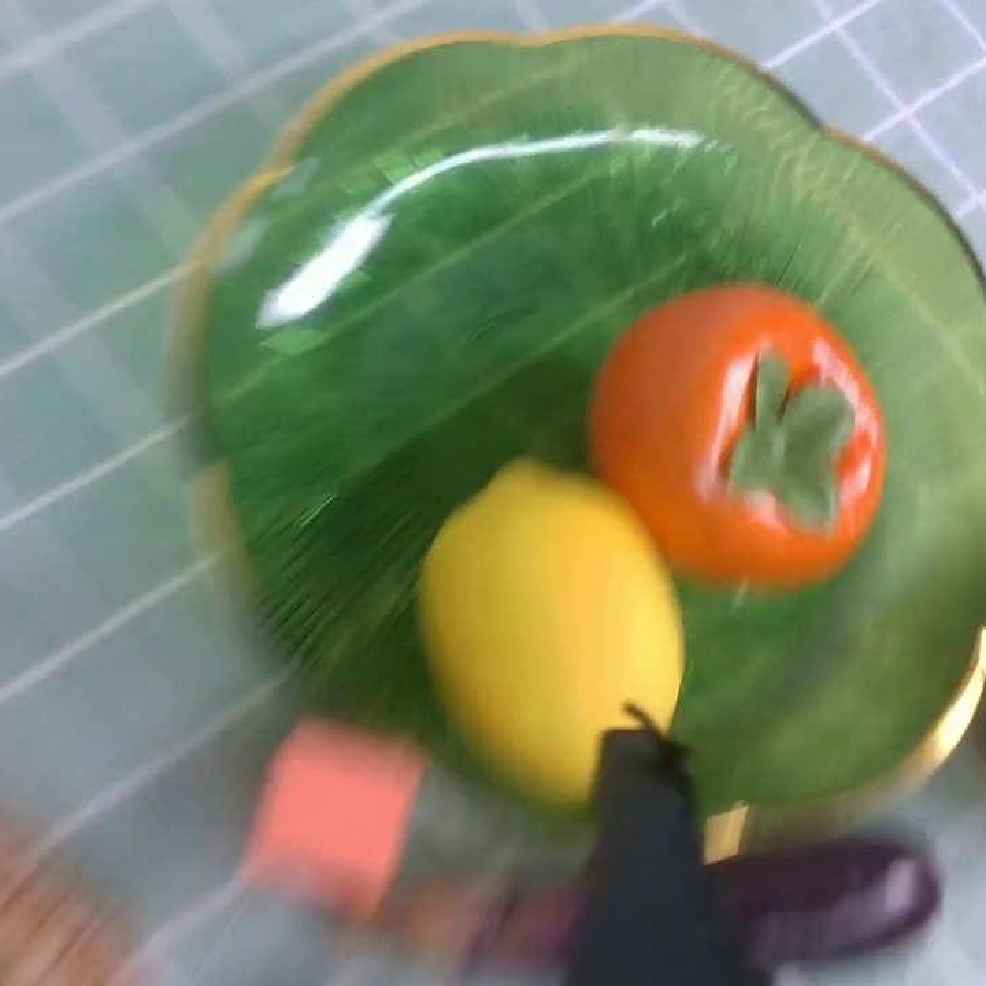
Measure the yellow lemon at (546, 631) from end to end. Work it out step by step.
Physical size ≈ 6.8 cm
Endpoints: (451, 718), (649, 539)
Apparent size = √((649 − 451)² + (718 − 539)²) = 267 px
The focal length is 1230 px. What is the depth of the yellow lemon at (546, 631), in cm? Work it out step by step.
Distance = focal length × physical size ÷ apparent size = 1230 × 6.8 ÷ 267 = 31.3 cm
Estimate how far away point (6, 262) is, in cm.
34.3
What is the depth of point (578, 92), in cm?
36.8
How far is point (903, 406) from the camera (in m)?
0.374
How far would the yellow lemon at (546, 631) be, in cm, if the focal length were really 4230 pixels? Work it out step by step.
Distance = focal length × physical size ÷ apparent size = 4230 × 6.8 ÷ 267 = 107.7 cm
